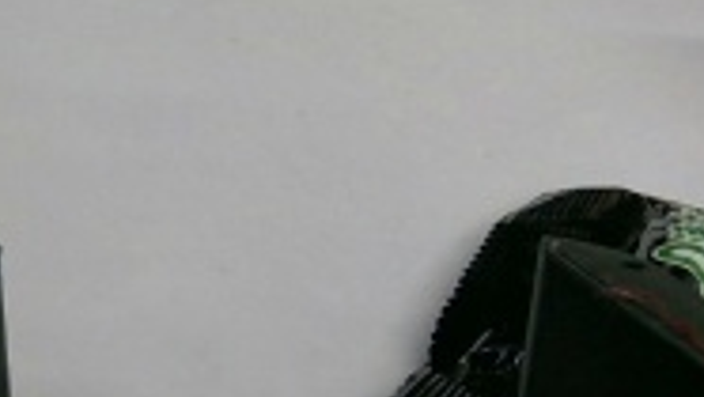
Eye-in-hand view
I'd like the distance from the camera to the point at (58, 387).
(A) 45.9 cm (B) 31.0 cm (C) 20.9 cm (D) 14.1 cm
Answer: (D) 14.1 cm
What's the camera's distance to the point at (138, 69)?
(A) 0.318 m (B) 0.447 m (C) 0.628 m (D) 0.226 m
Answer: (D) 0.226 m
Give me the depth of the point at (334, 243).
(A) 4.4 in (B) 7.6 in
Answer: (B) 7.6 in
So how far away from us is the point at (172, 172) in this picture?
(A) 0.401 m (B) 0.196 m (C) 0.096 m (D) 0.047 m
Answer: (B) 0.196 m
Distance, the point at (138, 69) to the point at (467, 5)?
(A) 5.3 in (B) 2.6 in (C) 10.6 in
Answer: (A) 5.3 in
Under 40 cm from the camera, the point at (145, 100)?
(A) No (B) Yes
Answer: (B) Yes
